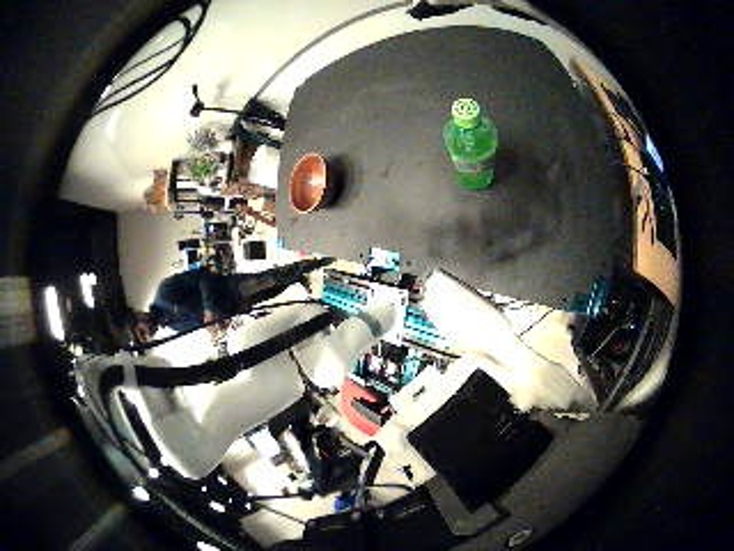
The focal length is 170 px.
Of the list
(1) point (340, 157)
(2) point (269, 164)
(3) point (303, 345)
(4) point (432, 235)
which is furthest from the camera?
(2) point (269, 164)

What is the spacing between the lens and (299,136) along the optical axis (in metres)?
0.625

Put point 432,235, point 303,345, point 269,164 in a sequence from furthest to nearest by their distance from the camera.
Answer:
point 269,164 → point 432,235 → point 303,345

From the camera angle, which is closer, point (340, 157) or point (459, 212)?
point (459, 212)

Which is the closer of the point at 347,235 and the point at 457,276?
the point at 457,276

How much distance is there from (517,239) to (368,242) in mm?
369

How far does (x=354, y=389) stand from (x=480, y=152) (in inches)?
54.23

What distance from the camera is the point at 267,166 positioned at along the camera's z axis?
1.019 m

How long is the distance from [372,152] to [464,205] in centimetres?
29.4

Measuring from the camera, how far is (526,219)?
10.55 inches

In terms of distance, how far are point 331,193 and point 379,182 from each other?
144 millimetres

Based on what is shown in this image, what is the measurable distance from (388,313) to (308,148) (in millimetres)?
696

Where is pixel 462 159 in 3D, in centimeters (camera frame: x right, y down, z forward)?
(12.7, -15.1, 19.4)

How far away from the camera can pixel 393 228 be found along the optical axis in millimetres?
447

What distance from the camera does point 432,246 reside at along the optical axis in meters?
0.395

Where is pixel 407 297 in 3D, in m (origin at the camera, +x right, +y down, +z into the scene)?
(0.125, 0.080, 0.542)

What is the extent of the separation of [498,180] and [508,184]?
0.85 inches

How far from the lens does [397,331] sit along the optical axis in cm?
56.5

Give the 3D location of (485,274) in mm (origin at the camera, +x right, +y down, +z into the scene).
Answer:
(251, 6, 333)

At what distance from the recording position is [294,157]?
655mm

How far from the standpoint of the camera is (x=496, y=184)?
290 mm

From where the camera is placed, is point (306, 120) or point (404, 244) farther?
point (306, 120)

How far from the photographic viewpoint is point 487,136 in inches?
5.93
